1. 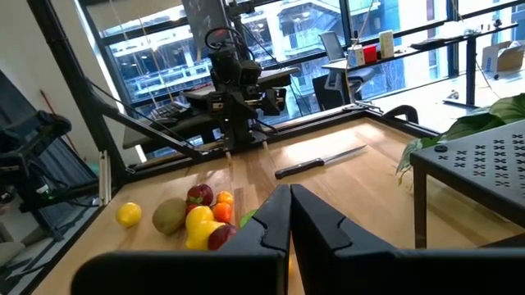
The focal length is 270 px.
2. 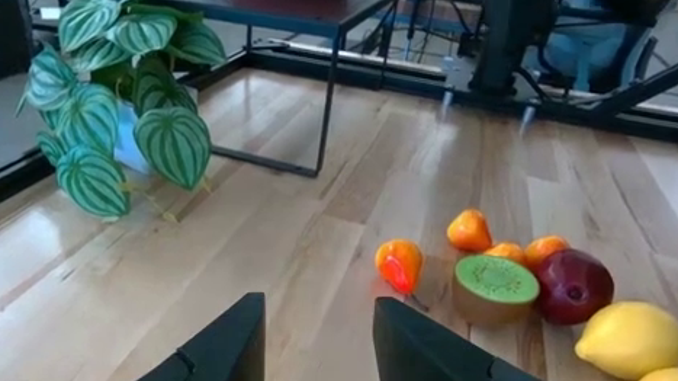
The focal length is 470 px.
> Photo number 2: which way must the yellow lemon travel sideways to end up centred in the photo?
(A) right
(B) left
B
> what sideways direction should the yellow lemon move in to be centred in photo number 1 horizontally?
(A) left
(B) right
B
